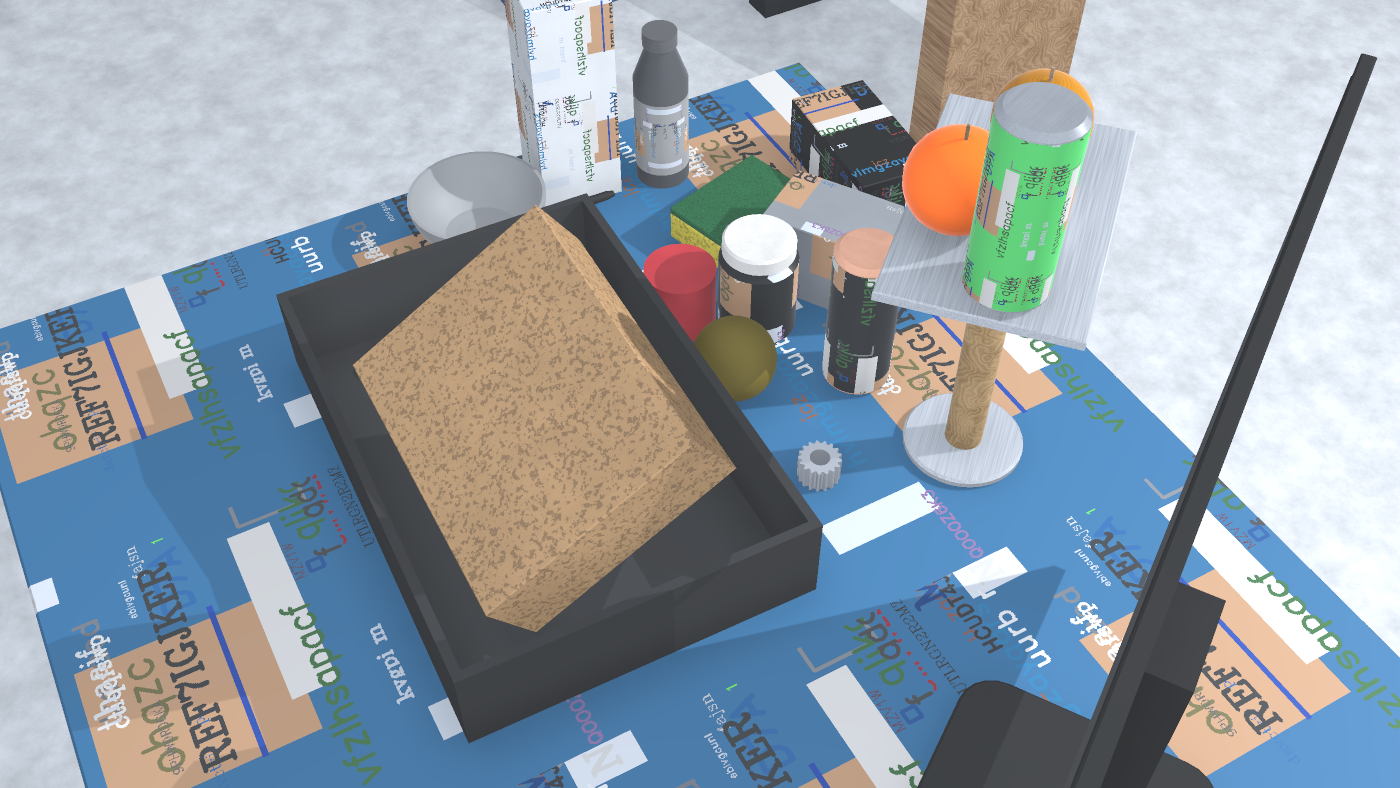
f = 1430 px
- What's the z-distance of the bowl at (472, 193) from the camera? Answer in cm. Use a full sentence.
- The bowl at (472, 193) has a depth from the camera of 126.9 cm.
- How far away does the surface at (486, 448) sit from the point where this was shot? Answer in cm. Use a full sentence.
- The distance between the lens and the surface at (486, 448) is 93.6 cm.
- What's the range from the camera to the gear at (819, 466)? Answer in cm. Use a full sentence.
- Looking through the camera, the gear at (819, 466) is about 105.4 cm away.
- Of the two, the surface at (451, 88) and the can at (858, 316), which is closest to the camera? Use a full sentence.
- Of the can at (858, 316) and the surface at (451, 88), the one nearer the lens is the can at (858, 316).
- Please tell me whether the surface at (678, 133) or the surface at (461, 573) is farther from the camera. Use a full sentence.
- Given the surface at (678, 133) and the surface at (461, 573), the farther one from the lens is the surface at (678, 133).
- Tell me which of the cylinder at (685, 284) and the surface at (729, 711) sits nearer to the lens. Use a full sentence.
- Of the cylinder at (685, 284) and the surface at (729, 711), the lower depth value goes to the surface at (729, 711).
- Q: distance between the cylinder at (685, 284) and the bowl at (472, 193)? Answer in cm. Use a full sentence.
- The straight-line distance between the cylinder at (685, 284) and the bowl at (472, 193) is 25.1 cm.
